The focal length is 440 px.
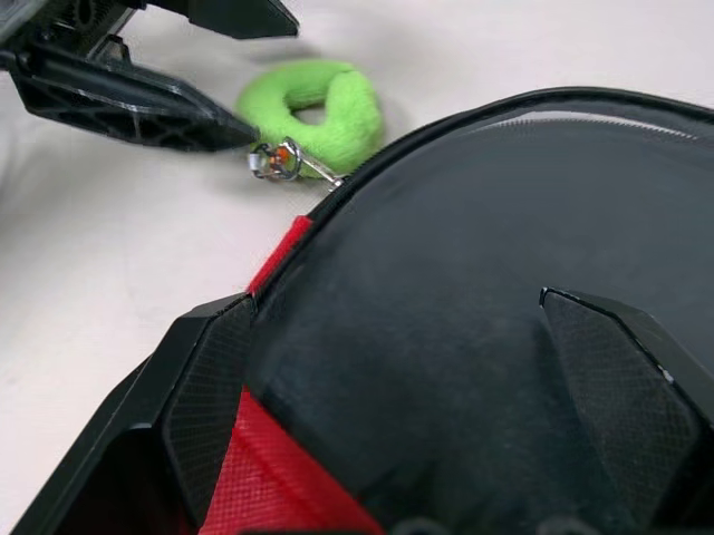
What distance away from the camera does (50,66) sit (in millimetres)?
136

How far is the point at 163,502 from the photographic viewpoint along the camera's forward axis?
63 millimetres

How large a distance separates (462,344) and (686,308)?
6.1 cm

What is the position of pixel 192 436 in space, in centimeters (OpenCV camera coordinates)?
(-2.4, 2.6, 6.6)

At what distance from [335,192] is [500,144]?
0.059 metres

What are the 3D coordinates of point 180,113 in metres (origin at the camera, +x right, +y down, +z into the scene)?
(-0.054, -0.049, 0.140)

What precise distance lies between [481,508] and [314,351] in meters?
0.055

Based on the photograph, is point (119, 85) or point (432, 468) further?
point (119, 85)

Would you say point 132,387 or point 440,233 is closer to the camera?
point 132,387

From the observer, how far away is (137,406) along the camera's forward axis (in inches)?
2.38

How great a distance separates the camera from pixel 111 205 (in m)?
0.196

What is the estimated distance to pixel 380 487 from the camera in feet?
0.327

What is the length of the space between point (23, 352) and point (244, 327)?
0.117m

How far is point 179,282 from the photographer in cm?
16.7

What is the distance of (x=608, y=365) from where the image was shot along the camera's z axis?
77 millimetres

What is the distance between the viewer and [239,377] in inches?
3.56

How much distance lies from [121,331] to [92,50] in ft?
0.349

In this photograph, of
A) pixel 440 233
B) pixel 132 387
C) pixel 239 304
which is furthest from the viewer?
pixel 440 233

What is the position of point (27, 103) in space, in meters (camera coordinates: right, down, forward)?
(-0.107, -0.054, 0.145)

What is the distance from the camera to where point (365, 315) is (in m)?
0.124

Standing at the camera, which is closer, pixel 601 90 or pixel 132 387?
pixel 132 387

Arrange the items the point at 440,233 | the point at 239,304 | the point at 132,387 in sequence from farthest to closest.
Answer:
the point at 440,233
the point at 239,304
the point at 132,387
